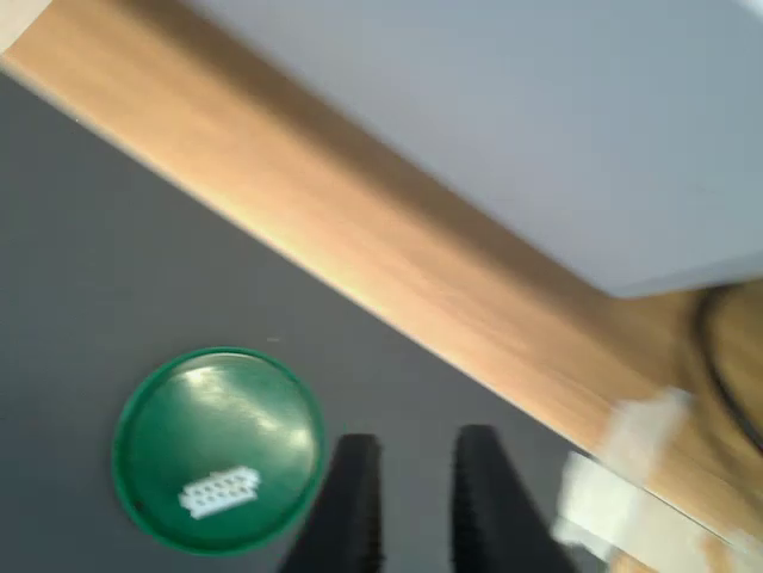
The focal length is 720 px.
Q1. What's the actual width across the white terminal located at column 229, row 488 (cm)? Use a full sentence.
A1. The span of the white terminal located at column 229, row 488 from edge to edge is 1.6 centimeters.

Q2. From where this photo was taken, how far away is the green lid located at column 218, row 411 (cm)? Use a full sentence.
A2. From where the picture was taken, the green lid located at column 218, row 411 is about 32.0 centimeters away.

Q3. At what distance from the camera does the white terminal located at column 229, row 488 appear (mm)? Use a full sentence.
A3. The white terminal located at column 229, row 488 sits 316 millimeters from the camera.

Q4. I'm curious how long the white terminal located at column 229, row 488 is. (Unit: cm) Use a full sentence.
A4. Along its longest axis, the white terminal located at column 229, row 488 measures 3.4 centimeters.

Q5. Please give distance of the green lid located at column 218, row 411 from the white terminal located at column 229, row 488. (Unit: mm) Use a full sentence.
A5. The green lid located at column 218, row 411 and the white terminal located at column 229, row 488 sit about 34 millimeters from each other.

